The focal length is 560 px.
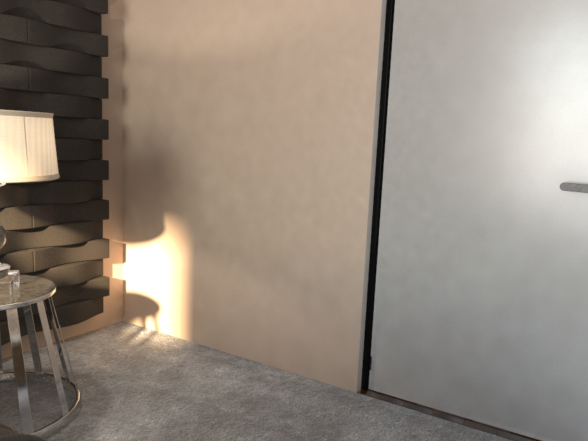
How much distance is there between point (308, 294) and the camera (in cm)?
250

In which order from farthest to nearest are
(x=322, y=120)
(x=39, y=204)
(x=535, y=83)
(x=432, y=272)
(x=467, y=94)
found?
1. (x=39, y=204)
2. (x=322, y=120)
3. (x=432, y=272)
4. (x=467, y=94)
5. (x=535, y=83)

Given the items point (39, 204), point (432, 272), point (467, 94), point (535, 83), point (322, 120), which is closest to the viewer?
point (535, 83)

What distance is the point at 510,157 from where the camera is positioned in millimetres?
1986

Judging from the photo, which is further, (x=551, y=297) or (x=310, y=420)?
(x=310, y=420)

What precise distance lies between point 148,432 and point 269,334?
0.74 m

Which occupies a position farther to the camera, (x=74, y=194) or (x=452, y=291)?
(x=74, y=194)

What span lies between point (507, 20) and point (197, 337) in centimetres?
206

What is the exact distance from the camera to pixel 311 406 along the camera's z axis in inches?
89.5

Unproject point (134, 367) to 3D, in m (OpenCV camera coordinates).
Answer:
(-0.72, 0.66, 2.61)

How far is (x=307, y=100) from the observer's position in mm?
2397

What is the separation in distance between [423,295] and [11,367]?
182cm

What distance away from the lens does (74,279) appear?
2.83m

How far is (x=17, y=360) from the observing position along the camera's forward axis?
1.97 meters

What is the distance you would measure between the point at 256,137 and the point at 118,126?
0.89m

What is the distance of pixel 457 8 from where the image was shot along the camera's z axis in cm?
204

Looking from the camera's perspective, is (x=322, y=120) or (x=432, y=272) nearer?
(x=432, y=272)

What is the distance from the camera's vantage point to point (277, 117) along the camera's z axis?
8.18ft

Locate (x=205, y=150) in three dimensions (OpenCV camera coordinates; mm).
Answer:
(-419, -334, 2753)

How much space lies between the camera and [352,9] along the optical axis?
2.23 metres

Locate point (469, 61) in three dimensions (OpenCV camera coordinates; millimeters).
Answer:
(654, -593, 2038)

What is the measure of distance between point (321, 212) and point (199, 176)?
710 millimetres

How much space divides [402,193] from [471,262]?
15.4 inches
